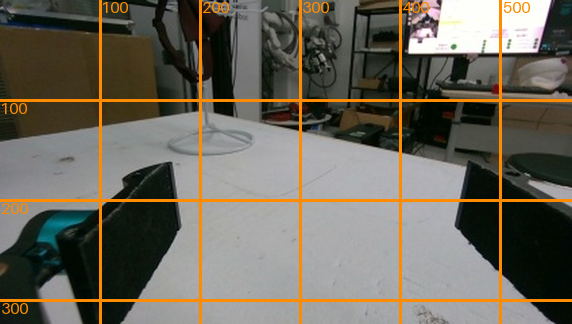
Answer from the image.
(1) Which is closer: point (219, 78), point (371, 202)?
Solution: Point (371, 202).
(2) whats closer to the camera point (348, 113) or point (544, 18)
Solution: Point (544, 18).
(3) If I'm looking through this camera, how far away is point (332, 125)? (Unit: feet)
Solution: 11.4ft.
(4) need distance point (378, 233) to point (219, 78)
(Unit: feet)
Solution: 4.5ft.
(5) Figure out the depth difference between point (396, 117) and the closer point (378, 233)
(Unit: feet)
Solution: 7.4ft.
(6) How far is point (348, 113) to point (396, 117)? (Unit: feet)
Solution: 1.4ft.
